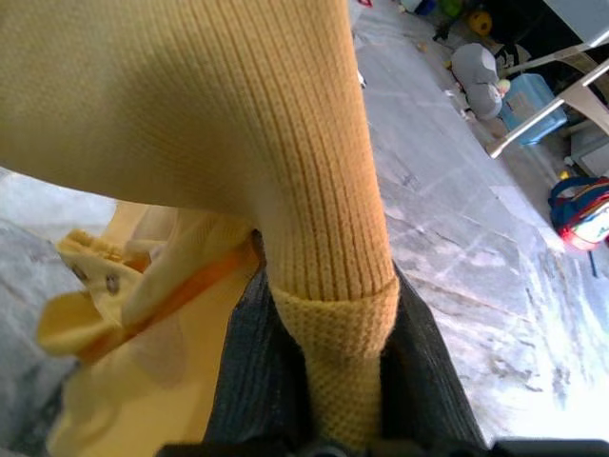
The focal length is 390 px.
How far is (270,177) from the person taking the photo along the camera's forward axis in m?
0.06

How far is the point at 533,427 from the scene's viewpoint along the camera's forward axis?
3.822 ft

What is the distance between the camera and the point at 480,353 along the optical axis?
1165mm

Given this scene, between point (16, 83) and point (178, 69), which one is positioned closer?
point (178, 69)

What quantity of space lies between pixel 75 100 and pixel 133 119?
0.073 feet

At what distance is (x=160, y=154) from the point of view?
7.5 cm

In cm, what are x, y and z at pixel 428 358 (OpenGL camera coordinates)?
(2.0, -2.1, -6.1)

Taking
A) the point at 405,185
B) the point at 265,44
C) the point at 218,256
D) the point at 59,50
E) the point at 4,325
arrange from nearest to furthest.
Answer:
the point at 265,44 → the point at 59,50 → the point at 218,256 → the point at 4,325 → the point at 405,185

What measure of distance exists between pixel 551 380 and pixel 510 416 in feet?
0.88

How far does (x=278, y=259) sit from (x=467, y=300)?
1296 mm

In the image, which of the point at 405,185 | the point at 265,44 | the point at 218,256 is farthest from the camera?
the point at 405,185

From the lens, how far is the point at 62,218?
0.77m

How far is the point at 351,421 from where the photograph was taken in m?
0.06

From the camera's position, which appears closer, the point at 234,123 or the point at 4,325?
the point at 234,123

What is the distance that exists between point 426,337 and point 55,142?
0.314ft

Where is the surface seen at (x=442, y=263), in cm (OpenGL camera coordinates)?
(43.9, -12.5, -122.9)

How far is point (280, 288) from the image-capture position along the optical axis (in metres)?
0.06

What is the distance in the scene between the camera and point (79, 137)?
0.286ft

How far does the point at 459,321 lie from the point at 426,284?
155mm

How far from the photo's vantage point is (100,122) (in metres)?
0.08

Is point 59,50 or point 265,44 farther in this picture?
point 59,50

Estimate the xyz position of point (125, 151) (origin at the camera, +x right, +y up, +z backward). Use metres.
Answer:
(-0.037, 0.015, -0.080)

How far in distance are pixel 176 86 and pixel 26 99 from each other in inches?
2.27
